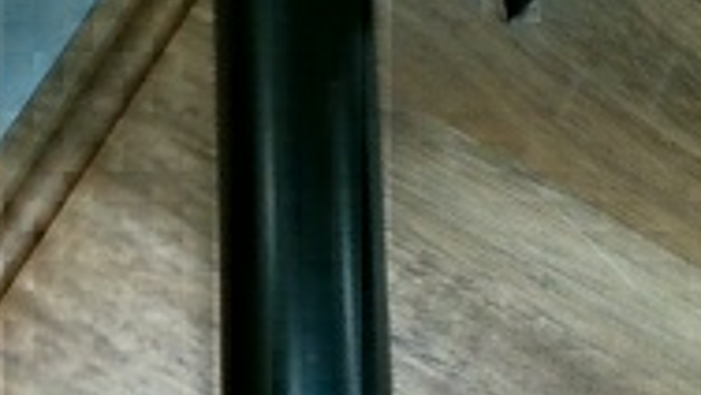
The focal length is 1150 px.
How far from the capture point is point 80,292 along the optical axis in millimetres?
202

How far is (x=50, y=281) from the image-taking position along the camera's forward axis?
0.20 m

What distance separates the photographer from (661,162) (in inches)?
8.87

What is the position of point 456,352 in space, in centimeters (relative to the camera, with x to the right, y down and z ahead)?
(1.9, 2.8, 21.1)

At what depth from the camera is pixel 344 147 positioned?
0.14 m

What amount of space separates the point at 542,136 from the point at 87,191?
0.09 meters

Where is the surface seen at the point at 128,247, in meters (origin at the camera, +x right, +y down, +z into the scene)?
(-0.040, 0.009, 0.205)

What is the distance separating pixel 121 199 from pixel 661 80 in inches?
4.22

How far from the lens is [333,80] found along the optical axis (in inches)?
5.66

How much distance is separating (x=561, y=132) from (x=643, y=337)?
4.1 centimetres

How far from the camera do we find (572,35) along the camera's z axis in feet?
0.75

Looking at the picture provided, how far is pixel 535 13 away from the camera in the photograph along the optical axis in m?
0.23

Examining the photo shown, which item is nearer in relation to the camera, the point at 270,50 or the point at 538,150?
the point at 270,50

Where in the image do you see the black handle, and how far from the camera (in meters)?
(303,314), 0.138 meters

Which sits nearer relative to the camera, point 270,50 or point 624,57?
point 270,50

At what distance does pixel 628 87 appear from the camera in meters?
0.23

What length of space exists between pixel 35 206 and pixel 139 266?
2.2 cm
